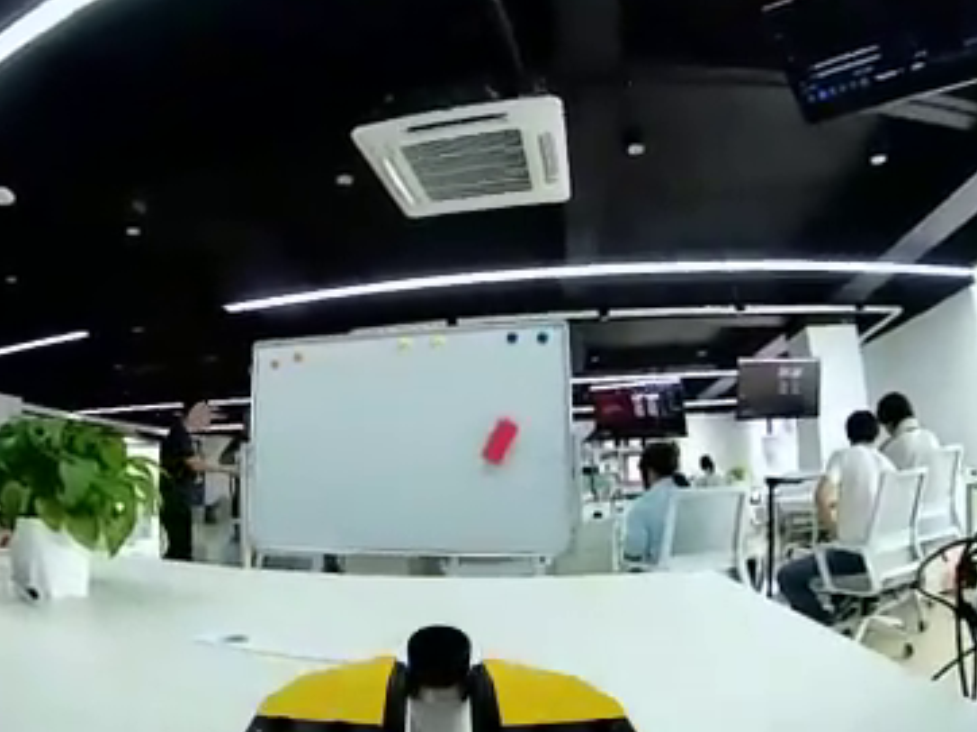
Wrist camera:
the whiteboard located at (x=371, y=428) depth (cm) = 152.0
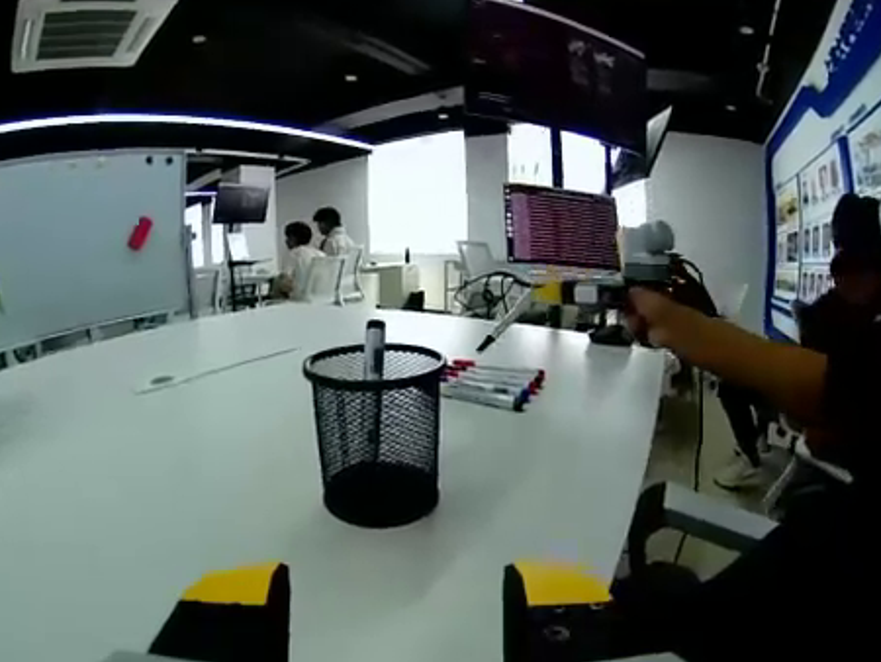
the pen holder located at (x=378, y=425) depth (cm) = 23.2
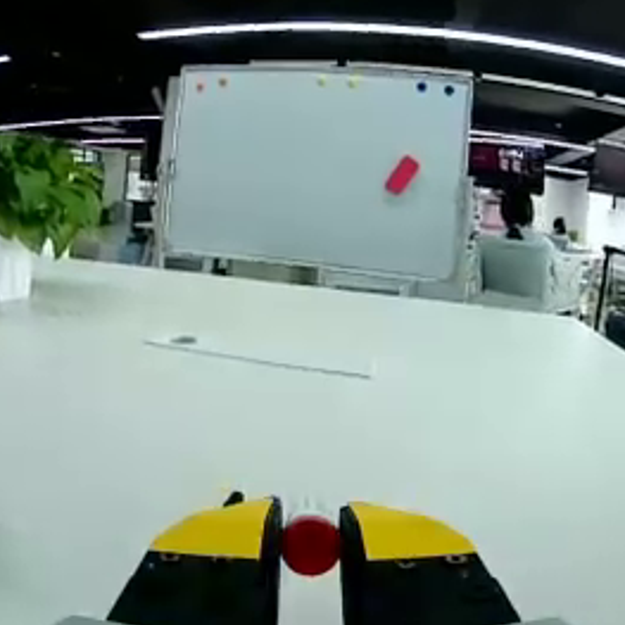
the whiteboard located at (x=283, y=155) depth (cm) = 143.8
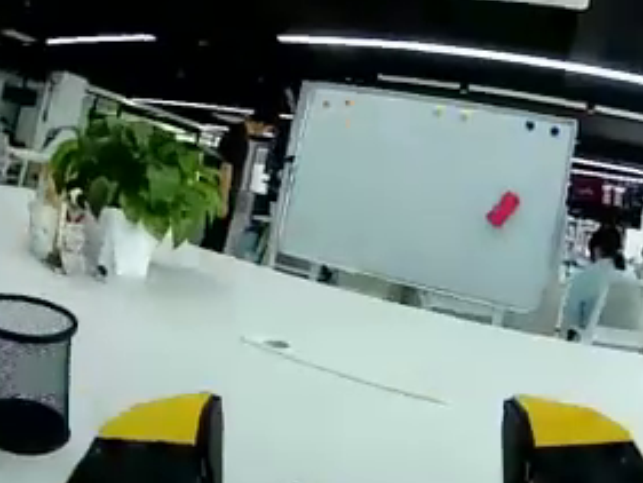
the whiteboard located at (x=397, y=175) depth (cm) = 153.1
